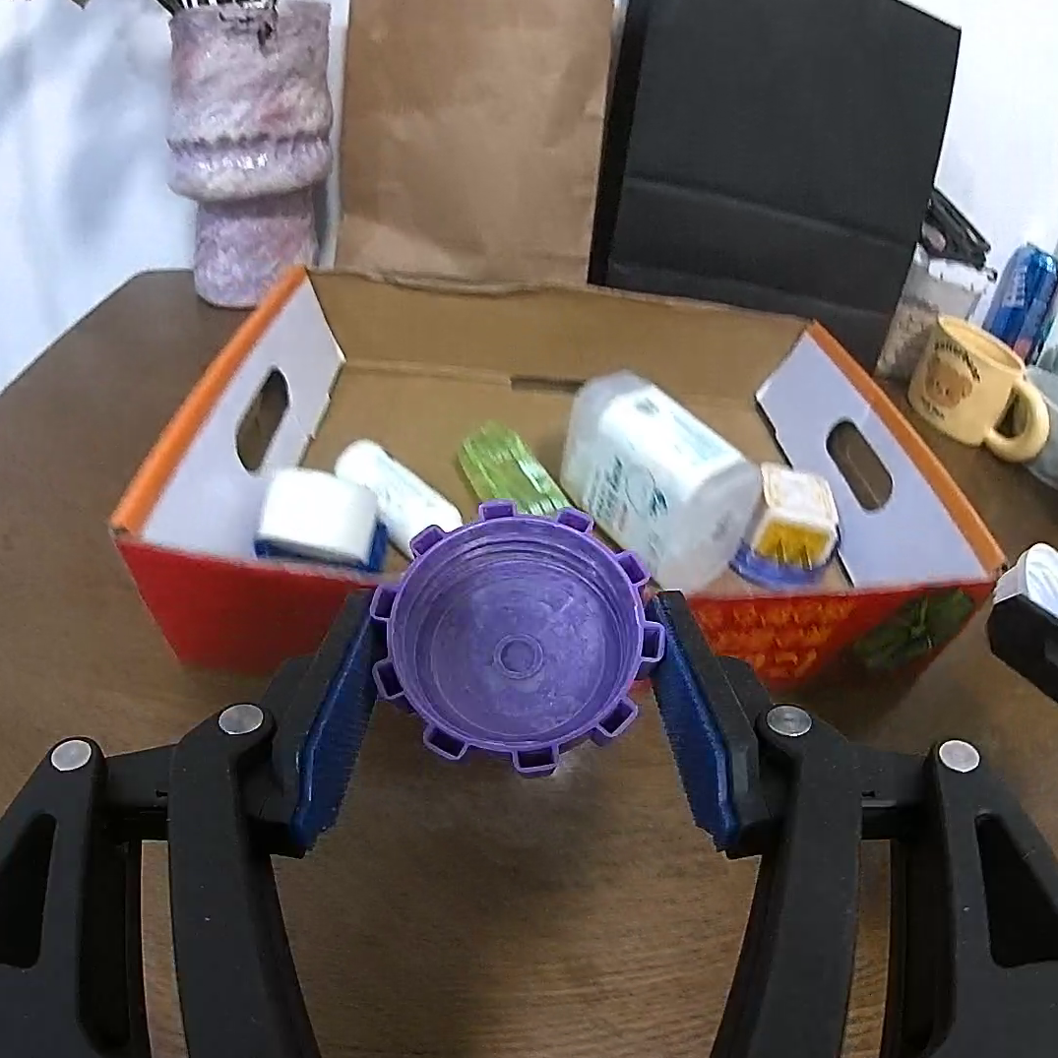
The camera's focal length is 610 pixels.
1. To tow the tape roll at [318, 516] toward the nearer side edge of the picture, do you pull it left? Format: JSON
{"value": "yes"}
2. In this photo, which edge of the tape roll faces toward the white bottle at [673, 493]: right or left? Format: JSON
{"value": "right"}
3. To bring the camera into contact with one of the purple toothed lid or the tape roll, which needs less travel? Format: JSON
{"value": "the purple toothed lid"}
4. If the camera fired its flash, would the purple toothed lid catch more of that light than the tape roll? Format: JSON
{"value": "yes"}
